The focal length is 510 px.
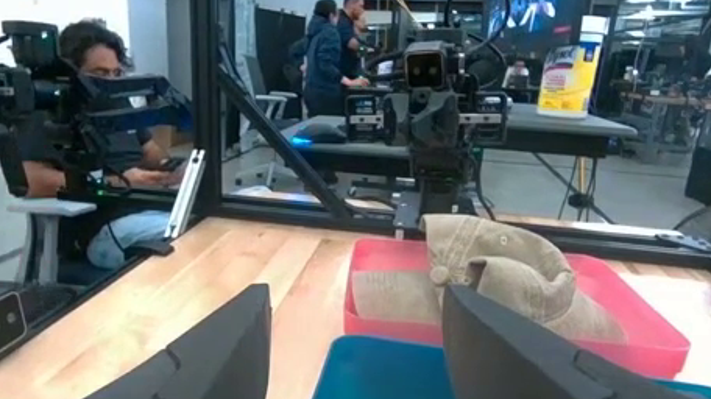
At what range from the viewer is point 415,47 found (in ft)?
1.969

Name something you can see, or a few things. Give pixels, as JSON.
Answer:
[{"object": "seated person", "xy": [136, 150]}]

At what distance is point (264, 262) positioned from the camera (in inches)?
25.50

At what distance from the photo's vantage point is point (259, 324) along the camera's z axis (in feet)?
0.275

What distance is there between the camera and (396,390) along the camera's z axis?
0.362m

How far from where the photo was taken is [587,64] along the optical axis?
3.723 ft

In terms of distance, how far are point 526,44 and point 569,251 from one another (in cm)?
63.1

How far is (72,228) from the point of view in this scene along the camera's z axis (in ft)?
2.866

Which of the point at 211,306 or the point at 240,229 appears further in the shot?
the point at 240,229

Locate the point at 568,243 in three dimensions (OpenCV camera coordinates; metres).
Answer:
(0.314, 0.067, 0.773)

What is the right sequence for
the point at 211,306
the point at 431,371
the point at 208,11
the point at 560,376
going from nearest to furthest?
the point at 560,376 < the point at 431,371 < the point at 211,306 < the point at 208,11

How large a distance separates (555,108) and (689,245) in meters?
0.481

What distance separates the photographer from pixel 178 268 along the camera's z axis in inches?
24.16

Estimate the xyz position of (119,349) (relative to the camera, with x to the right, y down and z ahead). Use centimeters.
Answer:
(-21.3, 13.6, 43.4)

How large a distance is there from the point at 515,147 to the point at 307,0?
12.984 feet

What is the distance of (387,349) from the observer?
0.359 m

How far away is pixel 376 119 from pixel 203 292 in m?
0.289

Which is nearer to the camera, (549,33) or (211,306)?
(211,306)
